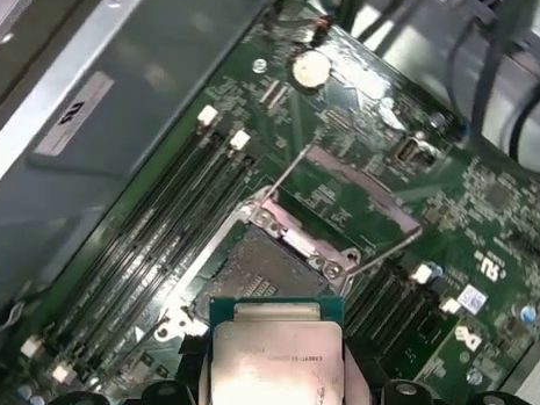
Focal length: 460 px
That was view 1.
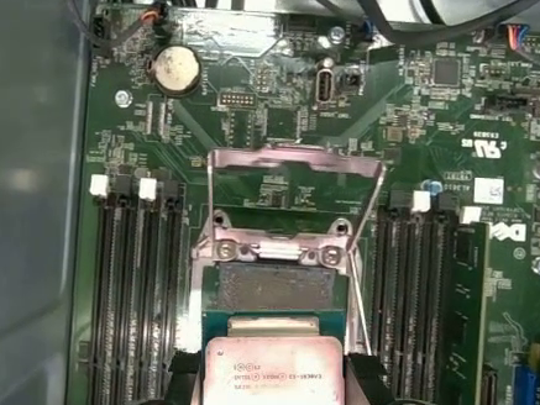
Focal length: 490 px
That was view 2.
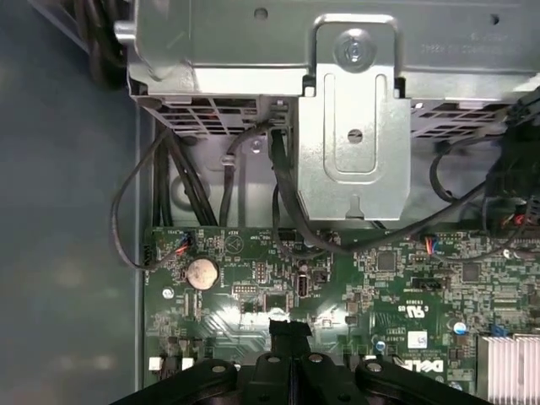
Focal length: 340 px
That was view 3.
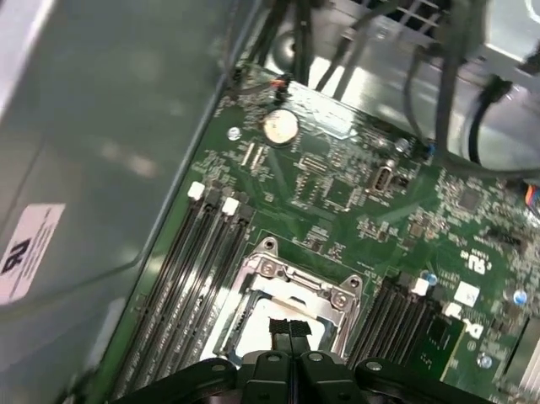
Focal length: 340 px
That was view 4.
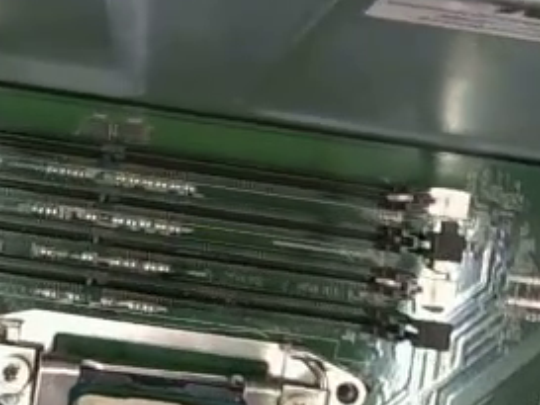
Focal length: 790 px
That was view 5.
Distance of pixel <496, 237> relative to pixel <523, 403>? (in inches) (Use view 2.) about 2.9 in
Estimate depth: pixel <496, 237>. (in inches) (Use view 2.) about 9.0 in
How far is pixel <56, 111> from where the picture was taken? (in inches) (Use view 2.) about 7.4 in
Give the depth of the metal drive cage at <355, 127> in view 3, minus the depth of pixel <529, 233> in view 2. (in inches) -3.4 in
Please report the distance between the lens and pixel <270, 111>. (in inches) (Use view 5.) about 7.0 in
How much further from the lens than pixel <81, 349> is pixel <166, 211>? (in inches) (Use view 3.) about 3.3 in
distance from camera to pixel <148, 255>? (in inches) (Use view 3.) about 8.7 in
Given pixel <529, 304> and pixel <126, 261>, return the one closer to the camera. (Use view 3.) pixel <126, 261>
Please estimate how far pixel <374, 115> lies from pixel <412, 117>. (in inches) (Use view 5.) about 0.3 in
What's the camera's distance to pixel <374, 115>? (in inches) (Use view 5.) about 6.7 in
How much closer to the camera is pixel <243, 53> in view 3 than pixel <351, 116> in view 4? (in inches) 2.4 in
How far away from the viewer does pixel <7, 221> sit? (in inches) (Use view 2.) about 6.1 in
